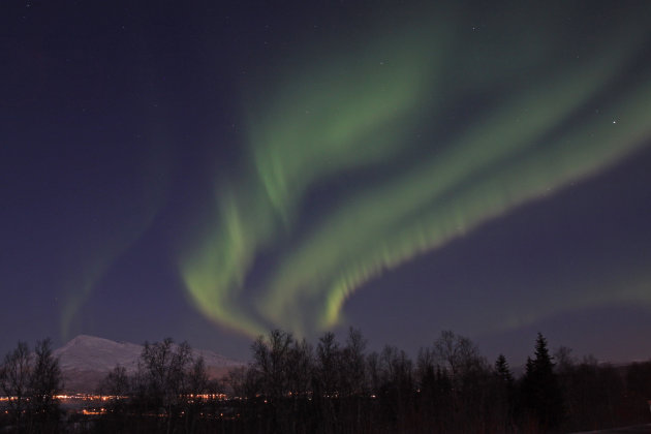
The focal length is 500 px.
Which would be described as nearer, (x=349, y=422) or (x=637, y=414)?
(x=349, y=422)

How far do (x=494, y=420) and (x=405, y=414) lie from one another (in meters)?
5.27

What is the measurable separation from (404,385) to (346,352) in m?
10.2

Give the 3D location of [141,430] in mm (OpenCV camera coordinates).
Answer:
(-26728, 30920, 72875)

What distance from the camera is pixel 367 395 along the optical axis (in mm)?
72312

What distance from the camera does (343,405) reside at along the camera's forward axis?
65.4 metres

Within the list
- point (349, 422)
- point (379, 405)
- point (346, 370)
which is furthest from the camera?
point (346, 370)

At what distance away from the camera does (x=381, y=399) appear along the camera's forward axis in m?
69.3

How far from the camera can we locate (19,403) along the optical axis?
79438 mm

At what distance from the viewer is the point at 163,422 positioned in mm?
79375

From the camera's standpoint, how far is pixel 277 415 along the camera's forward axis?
71062 mm

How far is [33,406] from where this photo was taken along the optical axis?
7706 centimetres

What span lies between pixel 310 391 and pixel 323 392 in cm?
551

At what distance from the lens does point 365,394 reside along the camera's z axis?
236ft

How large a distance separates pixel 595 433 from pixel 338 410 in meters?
59.7

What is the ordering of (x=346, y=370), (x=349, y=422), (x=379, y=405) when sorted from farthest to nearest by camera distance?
(x=346, y=370) → (x=379, y=405) → (x=349, y=422)

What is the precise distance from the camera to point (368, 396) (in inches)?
2822

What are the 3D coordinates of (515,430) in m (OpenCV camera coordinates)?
(5.96, 6.71, 15.81)

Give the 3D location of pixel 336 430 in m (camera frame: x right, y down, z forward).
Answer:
(1.24, 24.45, 57.62)

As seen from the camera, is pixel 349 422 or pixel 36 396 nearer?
pixel 349 422

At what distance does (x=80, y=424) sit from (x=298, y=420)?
34.2m

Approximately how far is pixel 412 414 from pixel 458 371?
58700 mm
